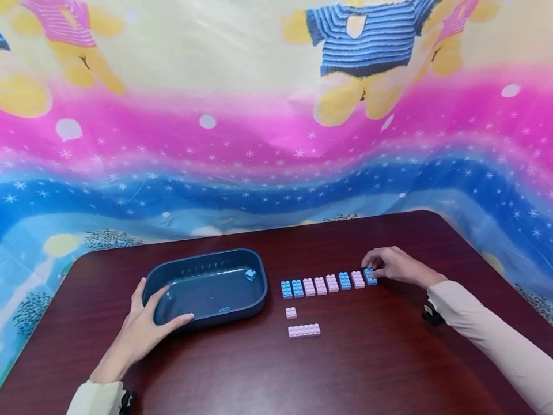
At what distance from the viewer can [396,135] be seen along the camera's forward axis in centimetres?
61.2

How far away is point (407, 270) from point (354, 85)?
0.378m

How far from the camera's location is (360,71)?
0.429 metres

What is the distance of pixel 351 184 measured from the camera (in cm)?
69.3

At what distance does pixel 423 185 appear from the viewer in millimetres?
735

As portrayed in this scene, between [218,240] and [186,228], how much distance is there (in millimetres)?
102

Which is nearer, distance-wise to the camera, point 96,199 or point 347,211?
point 96,199

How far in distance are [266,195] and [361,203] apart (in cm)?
29.5

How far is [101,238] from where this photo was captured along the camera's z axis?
692 millimetres

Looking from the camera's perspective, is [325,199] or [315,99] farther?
[325,199]

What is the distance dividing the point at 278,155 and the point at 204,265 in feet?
1.125

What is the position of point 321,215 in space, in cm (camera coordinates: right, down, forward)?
(12.3, 2.4, 75.0)

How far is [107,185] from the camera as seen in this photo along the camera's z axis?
21.55 inches

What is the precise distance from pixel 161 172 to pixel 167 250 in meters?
0.251

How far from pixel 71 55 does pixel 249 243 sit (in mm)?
548

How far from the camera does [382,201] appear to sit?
75.3 cm

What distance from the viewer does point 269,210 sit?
66.8cm

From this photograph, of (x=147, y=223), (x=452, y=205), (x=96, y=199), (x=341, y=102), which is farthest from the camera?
(x=452, y=205)

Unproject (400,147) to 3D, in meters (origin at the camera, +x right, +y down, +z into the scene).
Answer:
(0.292, -0.158, 0.640)

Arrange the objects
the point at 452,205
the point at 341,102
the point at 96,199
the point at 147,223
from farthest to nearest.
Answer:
1. the point at 452,205
2. the point at 147,223
3. the point at 96,199
4. the point at 341,102

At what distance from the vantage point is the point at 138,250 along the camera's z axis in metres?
0.720

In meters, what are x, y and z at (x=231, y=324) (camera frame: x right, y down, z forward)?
(-0.090, 0.258, 0.538)

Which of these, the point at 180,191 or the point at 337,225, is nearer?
the point at 180,191
